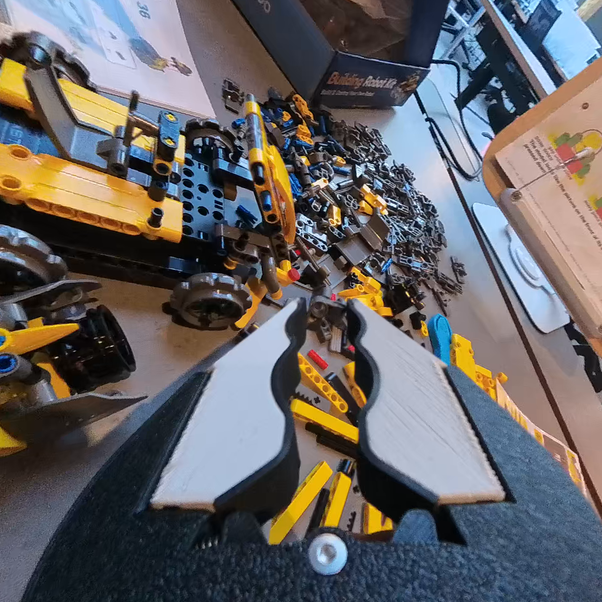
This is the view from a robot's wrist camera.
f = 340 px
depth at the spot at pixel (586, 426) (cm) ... 39.9
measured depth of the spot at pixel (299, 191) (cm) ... 29.8
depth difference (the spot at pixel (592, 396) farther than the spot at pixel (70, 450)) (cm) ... 31.2
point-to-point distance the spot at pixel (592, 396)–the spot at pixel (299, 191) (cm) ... 51.5
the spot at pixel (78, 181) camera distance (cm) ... 15.7
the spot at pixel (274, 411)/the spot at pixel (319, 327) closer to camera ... spot at pixel (274, 411)
